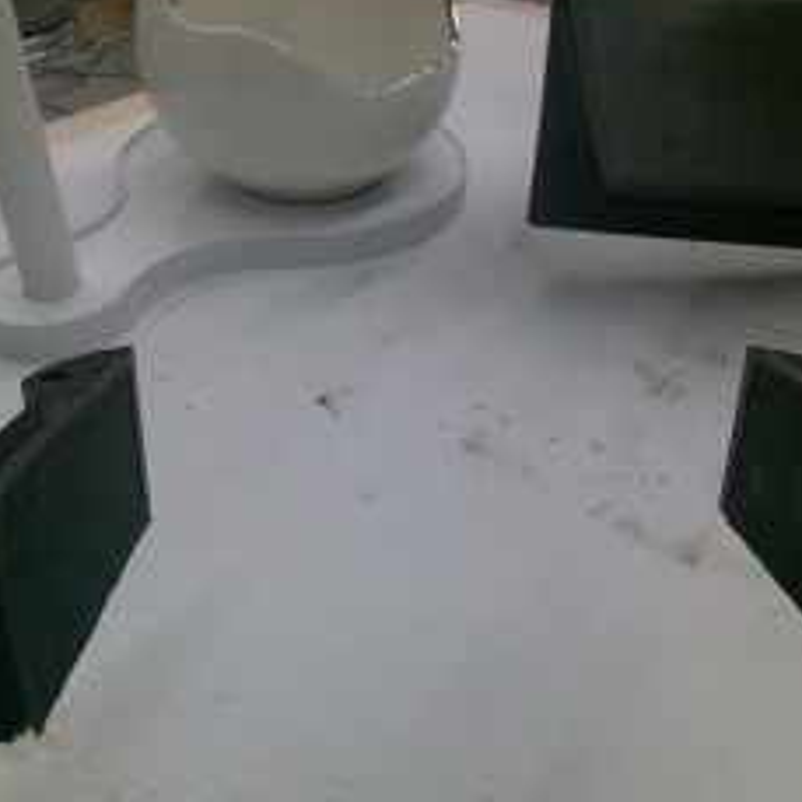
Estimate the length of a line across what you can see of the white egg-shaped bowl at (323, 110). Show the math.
Actual size ≈ 12.2 cm
Opposite edges: (145, 80), (453, 80)
Size in pixels = 453 - 145 = 308 px
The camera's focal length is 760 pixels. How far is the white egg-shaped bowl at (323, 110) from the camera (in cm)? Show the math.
Distance from the camera = focal length * actual size / size in pixels = 760 * 12.2 / 308 = 30.1 cm
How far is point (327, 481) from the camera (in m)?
0.226
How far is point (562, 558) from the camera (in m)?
0.207
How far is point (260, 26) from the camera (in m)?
0.357
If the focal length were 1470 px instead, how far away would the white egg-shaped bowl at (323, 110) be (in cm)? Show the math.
Distance from the camera = focal length * actual size / size in pixels = 1470 * 12.2 / 308 = 58.2 cm
